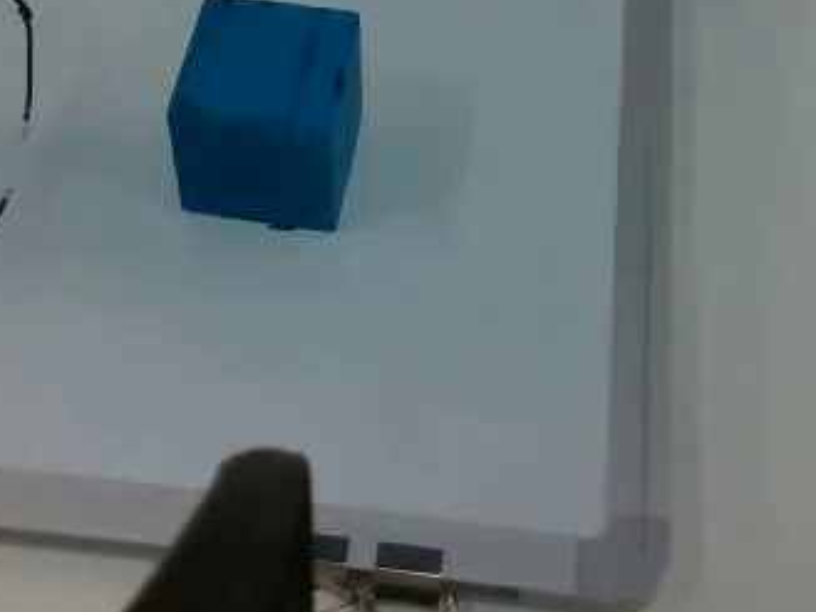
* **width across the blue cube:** 0.058 metres
